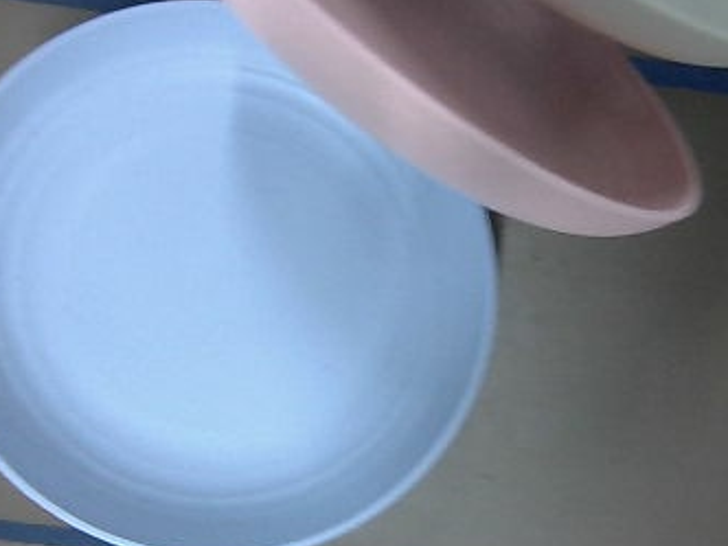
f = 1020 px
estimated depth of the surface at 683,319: 43.6cm
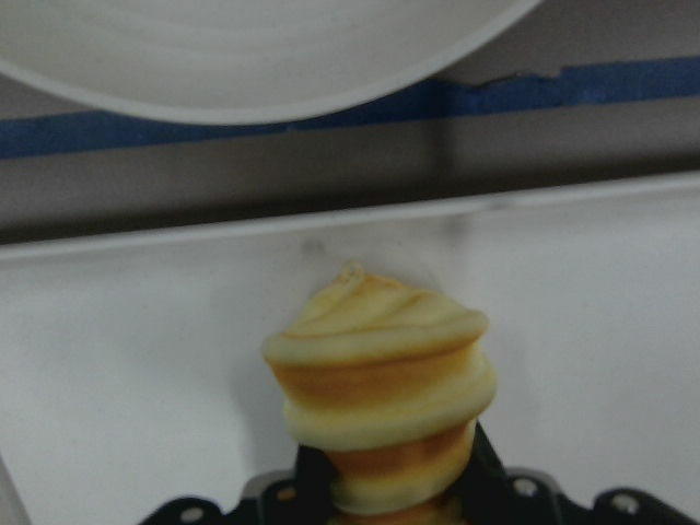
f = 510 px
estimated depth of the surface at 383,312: 12.3cm
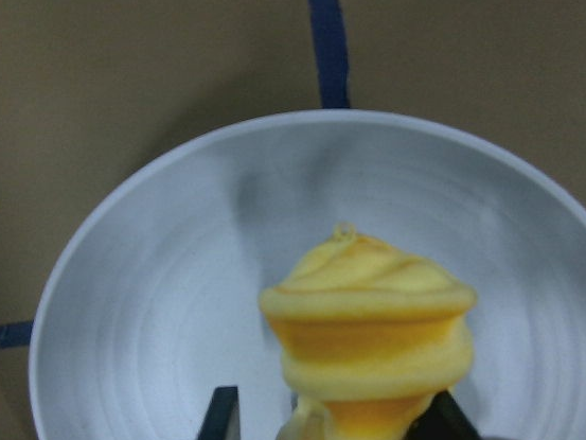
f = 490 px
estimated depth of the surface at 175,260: 17.0cm
